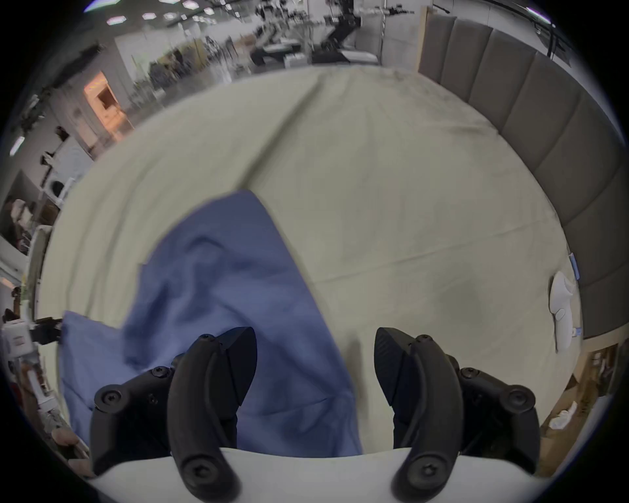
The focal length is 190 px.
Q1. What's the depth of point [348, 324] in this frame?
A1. approx. 135 millimetres

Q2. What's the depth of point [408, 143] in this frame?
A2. approx. 224 millimetres

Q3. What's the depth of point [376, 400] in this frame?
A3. approx. 109 millimetres

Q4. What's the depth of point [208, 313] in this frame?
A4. approx. 139 millimetres

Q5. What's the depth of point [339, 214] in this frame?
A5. approx. 175 millimetres

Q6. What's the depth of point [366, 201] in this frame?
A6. approx. 181 millimetres

